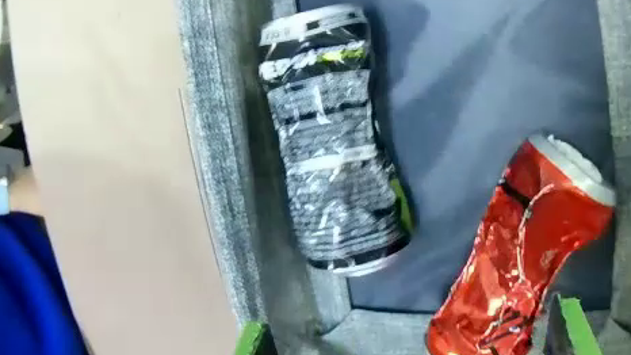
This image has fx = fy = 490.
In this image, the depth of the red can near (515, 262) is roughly 21.6 centimetres.
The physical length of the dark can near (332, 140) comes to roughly 13.4 centimetres.
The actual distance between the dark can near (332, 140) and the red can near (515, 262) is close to 10.6 centimetres.
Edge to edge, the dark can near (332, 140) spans 5.2 centimetres.
